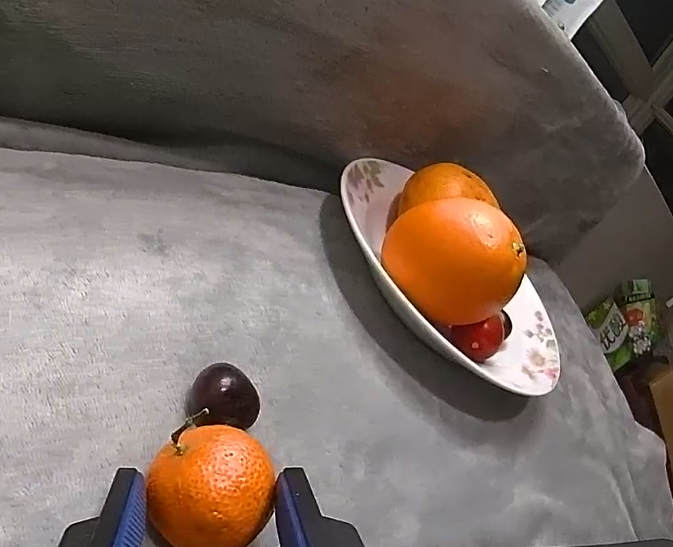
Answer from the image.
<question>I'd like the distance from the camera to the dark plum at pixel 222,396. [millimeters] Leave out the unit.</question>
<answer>141</answer>
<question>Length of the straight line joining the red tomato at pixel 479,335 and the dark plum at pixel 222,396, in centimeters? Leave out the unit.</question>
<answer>16.4</answer>
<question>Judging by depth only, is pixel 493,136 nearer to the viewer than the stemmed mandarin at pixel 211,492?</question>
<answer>no</answer>
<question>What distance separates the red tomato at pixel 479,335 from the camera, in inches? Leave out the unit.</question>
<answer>10.1</answer>
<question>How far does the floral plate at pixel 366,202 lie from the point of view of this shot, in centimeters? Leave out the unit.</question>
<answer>28.9</answer>
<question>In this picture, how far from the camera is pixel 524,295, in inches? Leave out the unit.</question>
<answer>13.3</answer>
